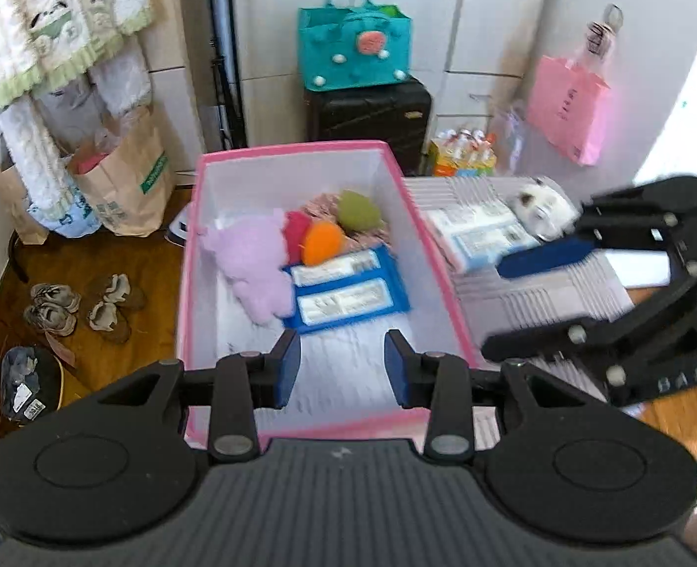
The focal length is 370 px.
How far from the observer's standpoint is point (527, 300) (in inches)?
16.29

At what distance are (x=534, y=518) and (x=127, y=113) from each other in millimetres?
1258

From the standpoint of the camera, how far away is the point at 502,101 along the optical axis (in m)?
1.227

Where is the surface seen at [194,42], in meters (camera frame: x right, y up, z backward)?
(-0.511, 0.789, -0.953)

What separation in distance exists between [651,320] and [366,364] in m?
0.274

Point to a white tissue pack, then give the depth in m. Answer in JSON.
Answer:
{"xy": [478, 234], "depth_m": 0.439}

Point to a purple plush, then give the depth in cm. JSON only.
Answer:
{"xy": [253, 259], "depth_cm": 33.9}

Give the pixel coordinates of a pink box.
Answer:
(436, 254)

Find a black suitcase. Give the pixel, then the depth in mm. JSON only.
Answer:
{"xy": [369, 113], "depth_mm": 923}

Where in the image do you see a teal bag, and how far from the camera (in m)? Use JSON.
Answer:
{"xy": [354, 48], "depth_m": 0.795}

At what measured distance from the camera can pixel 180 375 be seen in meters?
0.091

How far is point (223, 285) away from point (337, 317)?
131 millimetres

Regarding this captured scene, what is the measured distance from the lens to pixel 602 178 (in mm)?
882

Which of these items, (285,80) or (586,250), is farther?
(285,80)

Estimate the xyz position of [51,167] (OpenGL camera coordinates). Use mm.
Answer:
(-688, 252, -614)

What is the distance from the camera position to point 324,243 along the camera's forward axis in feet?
1.244

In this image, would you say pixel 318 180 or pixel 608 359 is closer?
pixel 608 359

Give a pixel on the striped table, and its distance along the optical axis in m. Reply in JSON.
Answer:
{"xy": [550, 293], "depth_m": 0.422}

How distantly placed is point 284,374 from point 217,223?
13.80 inches

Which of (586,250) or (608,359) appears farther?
(586,250)

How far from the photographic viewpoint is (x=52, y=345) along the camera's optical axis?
0.823 meters

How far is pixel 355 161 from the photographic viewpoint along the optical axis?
1.311ft

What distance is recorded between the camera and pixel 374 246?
40.7 centimetres
